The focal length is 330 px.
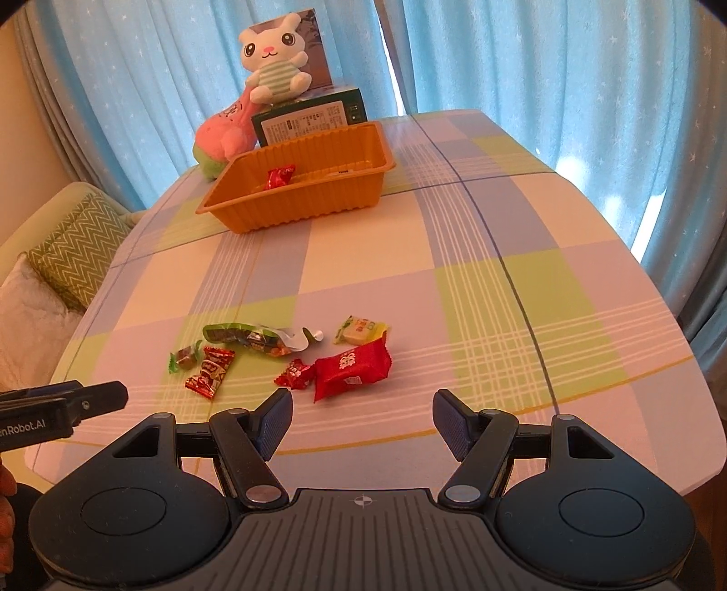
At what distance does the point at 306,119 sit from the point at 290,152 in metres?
0.071

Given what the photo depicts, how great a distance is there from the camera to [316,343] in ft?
1.020

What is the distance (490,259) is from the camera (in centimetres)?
34.0

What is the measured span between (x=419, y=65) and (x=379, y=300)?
72.2 cm

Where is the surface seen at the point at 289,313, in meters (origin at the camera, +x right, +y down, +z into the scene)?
(-0.075, -0.001, 0.344)

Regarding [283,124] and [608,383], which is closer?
[608,383]

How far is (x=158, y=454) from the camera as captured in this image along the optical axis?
64mm

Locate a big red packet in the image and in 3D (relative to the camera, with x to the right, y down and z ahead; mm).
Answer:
[352,369], at (-7, 41, 252)

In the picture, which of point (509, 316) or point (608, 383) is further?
point (509, 316)

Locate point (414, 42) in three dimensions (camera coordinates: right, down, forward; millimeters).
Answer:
(129, -671, 636)

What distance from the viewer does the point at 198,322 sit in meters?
0.364

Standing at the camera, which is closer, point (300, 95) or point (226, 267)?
point (226, 267)

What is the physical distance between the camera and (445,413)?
111 millimetres

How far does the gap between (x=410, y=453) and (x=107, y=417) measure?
1.087 ft

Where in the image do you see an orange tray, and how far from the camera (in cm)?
[291, 204], 42.1 cm

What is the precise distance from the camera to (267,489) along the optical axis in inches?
2.29

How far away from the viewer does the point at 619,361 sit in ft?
0.745

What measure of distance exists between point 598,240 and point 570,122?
621mm

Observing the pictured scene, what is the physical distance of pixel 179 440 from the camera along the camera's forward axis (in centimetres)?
7.8
